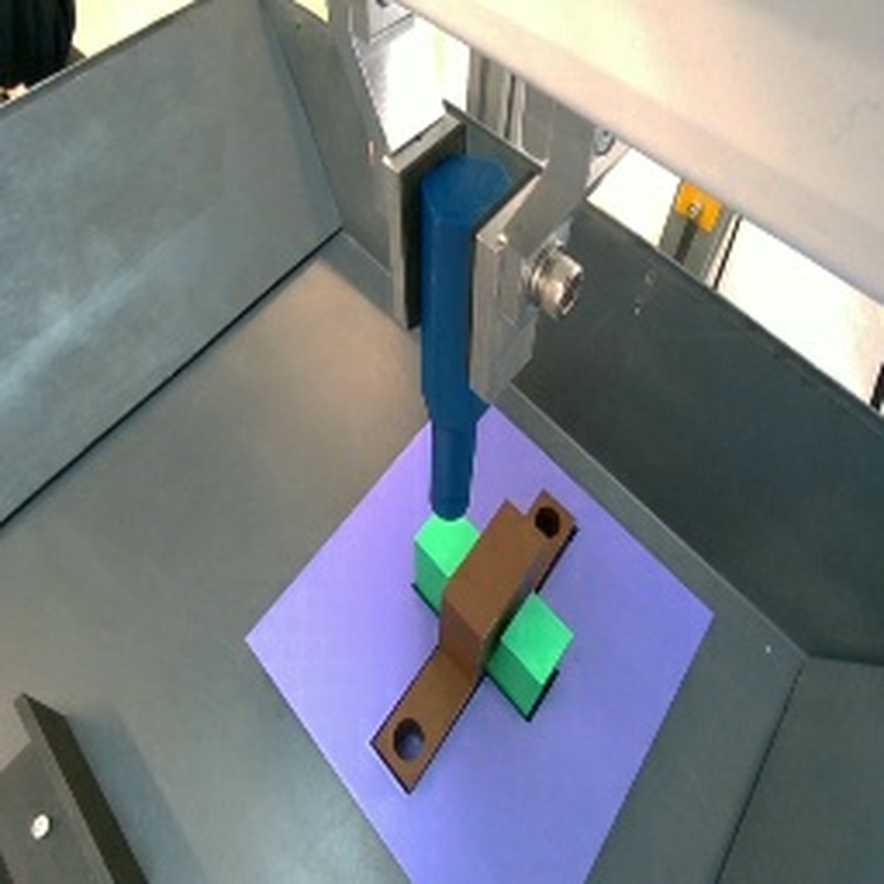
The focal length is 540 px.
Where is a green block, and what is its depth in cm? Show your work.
Position in the image: (523, 664)
Endpoints: (506, 692), (554, 612)
Apparent size = √((554 − 506)² + (692 − 612)²) = 93 px
True size ≈ 5.4 cm
Distance from the camera = focal length × true size ÷ apparent size = 540 × 5.4 ÷ 93 = 31.4 cm
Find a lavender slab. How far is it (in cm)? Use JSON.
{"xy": [509, 795], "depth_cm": 32.4}
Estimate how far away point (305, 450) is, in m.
0.487
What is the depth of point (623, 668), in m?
0.356
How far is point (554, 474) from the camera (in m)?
0.417
